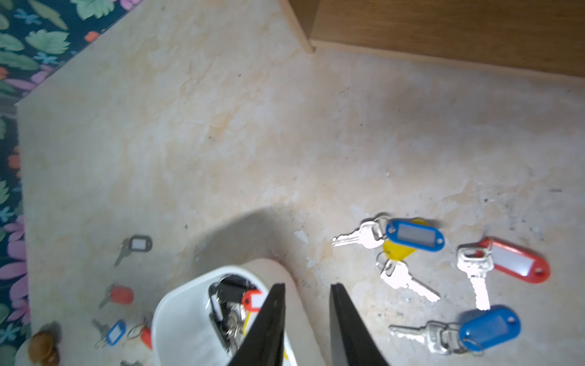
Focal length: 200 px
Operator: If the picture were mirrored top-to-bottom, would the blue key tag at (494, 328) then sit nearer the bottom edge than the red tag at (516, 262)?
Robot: no
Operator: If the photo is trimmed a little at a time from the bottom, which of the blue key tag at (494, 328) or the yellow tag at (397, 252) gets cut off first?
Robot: the blue key tag
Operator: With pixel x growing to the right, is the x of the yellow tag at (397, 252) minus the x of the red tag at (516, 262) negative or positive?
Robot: negative
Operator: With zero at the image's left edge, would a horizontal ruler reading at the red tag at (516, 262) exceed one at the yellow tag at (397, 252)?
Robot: yes
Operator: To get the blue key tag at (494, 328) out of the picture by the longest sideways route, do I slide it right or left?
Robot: left
